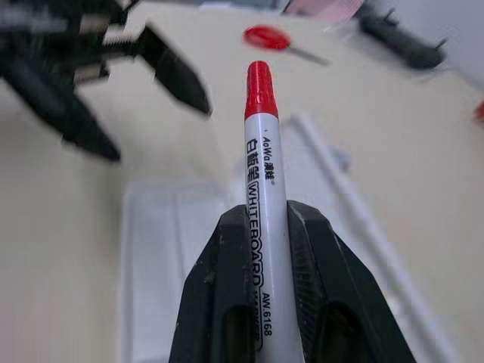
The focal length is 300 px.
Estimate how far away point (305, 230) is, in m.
0.073
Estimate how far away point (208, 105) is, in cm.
20.9
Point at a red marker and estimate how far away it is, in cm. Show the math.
Pixel: (261, 171)
Edge pixels: (248, 213), (286, 211)
Apparent span = √((286 − 248)² + (213 − 211)²) = 38 px
Real span ≈ 1.2 cm
Distance from the camera = focal length × real span / apparent span = 300 × 1.2 / 38 = 9.5 cm
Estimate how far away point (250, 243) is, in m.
0.085
